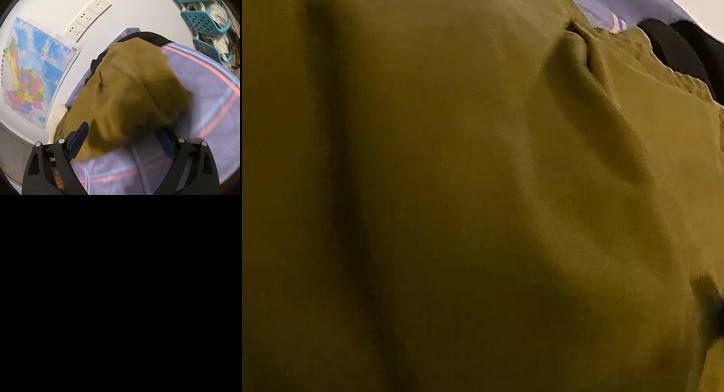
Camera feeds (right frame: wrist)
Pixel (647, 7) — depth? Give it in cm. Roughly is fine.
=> 36 cm
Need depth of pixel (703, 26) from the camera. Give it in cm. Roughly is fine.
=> 38 cm
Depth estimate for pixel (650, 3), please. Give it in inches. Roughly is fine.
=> 14 in
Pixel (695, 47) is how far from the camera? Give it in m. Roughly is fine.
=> 0.33 m
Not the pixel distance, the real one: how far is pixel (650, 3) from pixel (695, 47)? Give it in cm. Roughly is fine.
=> 7 cm
